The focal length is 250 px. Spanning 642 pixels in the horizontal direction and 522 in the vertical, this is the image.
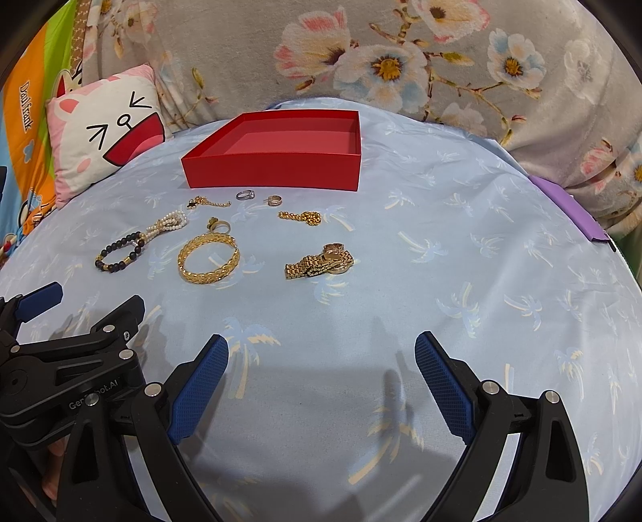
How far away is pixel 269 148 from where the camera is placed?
0.393 meters

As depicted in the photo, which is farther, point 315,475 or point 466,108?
point 466,108

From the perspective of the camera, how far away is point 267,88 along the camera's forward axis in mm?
485

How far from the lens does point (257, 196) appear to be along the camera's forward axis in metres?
0.283

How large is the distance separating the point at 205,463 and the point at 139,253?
0.210m

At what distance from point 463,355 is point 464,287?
6.6cm

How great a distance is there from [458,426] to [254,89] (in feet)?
2.282

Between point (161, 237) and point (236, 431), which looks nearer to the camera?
point (236, 431)

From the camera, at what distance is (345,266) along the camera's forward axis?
0.193 meters

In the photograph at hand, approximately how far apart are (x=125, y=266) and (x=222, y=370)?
0.178 m

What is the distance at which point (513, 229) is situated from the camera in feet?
0.837

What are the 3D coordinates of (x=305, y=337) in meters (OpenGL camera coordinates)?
(-0.010, -0.043, -0.152)

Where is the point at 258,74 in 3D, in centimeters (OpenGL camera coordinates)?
(-15.5, 47.4, -45.0)

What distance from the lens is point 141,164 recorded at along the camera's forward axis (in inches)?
16.46

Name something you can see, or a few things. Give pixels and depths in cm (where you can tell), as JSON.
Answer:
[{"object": "gold chain", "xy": [301, 217]}, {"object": "empty red box", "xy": [277, 169], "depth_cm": 27.9}, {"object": "gold watch", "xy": [321, 263], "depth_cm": 18.8}, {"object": "floral grey blanket", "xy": [401, 60]}, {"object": "gold bangle", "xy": [209, 257]}, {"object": "dark bead bracelet", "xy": [120, 253]}]

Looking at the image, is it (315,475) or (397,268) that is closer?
(315,475)

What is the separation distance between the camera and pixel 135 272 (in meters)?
0.187

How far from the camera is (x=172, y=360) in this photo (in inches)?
5.23
